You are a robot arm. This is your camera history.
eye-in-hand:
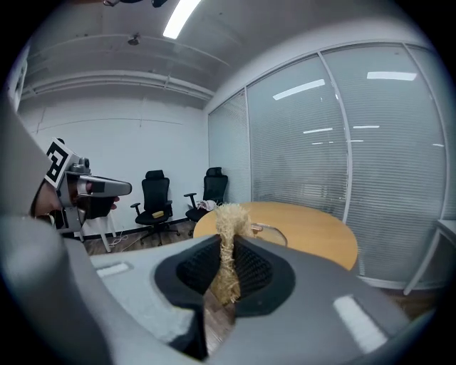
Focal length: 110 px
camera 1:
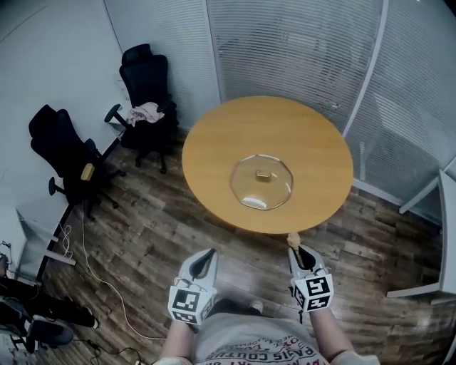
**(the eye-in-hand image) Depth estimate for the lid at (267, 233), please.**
The lid at (267, 233) lies at roughly 0.53m from the camera.

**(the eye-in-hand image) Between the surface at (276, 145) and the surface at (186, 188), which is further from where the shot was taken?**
Between the surface at (186, 188) and the surface at (276, 145), the one lying at greater depth is the surface at (186, 188).

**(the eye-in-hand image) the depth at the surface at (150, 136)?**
The surface at (150, 136) lies at roughly 1.77m from the camera.

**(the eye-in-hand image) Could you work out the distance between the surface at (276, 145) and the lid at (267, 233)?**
The segment joining the surface at (276, 145) and the lid at (267, 233) has a length of 1.02m.

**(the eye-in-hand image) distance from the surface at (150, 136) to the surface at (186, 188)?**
The distance separating the surface at (150, 136) and the surface at (186, 188) is roughly 1.31m.

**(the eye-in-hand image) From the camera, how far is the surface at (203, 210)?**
Measured from the camera, the surface at (203, 210) is 1.82m away.

